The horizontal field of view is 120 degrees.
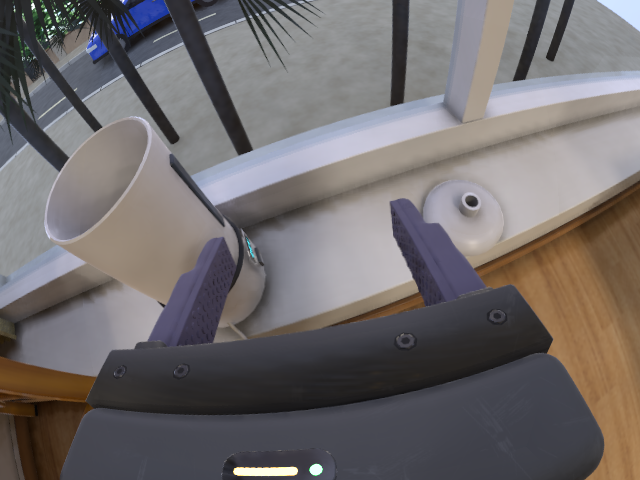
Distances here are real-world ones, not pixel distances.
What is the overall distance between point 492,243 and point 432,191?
0.131 metres

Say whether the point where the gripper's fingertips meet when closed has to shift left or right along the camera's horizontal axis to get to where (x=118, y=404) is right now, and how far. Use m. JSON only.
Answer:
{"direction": "left", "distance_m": 0.042}

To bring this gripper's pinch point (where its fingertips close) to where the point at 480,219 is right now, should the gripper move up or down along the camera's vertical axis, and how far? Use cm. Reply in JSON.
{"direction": "up", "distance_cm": 3.0}

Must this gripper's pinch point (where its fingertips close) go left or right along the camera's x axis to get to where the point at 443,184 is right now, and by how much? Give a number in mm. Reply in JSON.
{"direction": "right", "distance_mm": 213}

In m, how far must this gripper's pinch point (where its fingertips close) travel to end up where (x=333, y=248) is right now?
0.326

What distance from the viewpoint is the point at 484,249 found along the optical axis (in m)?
0.424

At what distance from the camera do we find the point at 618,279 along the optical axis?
0.488 metres

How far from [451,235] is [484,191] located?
0.354ft

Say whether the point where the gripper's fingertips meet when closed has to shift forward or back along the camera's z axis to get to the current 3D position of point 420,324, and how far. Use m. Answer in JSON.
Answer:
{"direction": "back", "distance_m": 0.092}

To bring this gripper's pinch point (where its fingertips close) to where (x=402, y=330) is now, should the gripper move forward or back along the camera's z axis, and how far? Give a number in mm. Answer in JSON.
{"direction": "back", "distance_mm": 92}

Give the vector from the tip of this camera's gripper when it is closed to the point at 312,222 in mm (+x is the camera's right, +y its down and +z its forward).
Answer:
(-7, -27, 350)

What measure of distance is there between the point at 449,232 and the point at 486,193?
10.5 centimetres

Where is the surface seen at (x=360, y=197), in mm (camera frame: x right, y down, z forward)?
(68, -72, 510)

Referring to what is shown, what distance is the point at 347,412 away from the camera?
0.047 meters

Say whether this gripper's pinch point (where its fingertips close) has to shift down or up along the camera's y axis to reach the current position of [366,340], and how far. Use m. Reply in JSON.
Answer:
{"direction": "down", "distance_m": 0.023}

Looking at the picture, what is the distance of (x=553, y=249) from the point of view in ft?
1.826

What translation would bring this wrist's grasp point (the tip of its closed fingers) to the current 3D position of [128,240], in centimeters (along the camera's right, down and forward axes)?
(-14.6, 0.3, 5.7)

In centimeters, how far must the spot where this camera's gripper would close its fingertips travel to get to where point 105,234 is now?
16.0

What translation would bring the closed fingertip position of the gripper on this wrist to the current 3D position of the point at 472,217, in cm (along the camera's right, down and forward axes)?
(24.2, -3.3, 28.0)

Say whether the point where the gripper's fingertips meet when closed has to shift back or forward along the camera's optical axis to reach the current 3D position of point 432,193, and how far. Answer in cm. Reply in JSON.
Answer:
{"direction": "forward", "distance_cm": 32.2}
